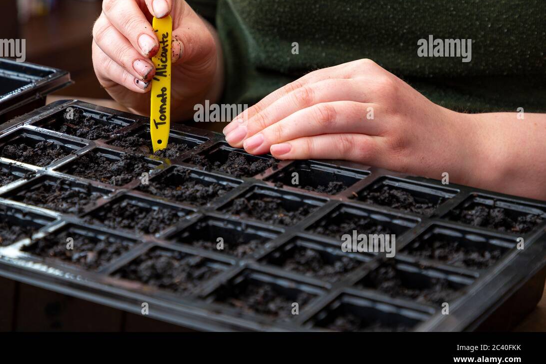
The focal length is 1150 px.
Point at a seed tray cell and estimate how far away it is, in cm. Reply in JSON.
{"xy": [366, 316], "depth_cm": 60.8}
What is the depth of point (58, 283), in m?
0.61
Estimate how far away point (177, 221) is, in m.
0.69
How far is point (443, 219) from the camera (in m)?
0.69
